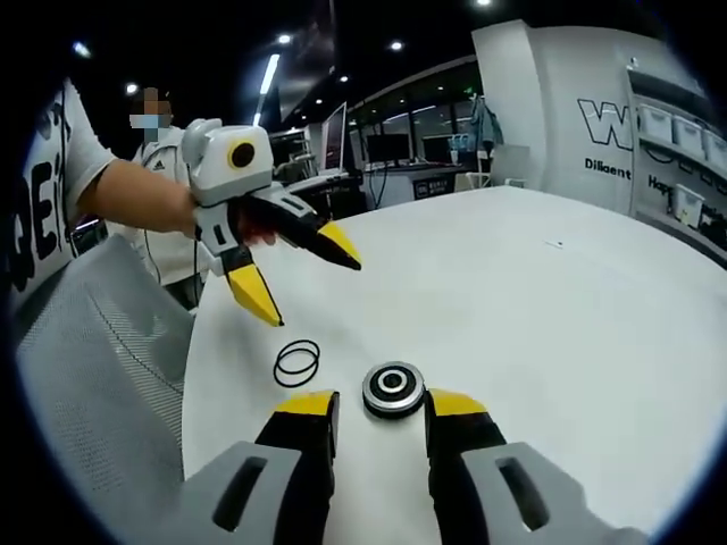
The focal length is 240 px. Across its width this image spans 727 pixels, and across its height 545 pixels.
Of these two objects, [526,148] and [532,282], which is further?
[526,148]

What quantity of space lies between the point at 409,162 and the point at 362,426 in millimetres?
3015

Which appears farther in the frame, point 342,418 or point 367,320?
point 367,320

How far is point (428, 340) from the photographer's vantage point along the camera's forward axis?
20.9cm

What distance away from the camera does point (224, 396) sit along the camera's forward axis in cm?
16.8

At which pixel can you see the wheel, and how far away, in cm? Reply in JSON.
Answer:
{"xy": [394, 390], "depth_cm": 14.4}

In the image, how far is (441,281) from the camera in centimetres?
29.6

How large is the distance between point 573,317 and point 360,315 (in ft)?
0.777

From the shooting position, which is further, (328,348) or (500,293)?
(500,293)

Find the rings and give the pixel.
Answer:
(297,361)

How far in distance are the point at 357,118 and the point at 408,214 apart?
500.4 cm

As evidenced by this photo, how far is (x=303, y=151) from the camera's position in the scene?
4.134 metres

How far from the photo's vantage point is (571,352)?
153mm

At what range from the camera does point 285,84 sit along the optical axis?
2.286 feet

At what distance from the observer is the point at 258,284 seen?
0.147 m

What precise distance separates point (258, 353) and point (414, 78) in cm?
454.6

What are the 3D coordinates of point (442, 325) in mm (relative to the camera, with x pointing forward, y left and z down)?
(224, -67, 45)

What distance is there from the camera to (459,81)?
257.9 centimetres

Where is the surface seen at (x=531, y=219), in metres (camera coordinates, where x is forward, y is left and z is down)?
(0.480, -0.382, -0.143)
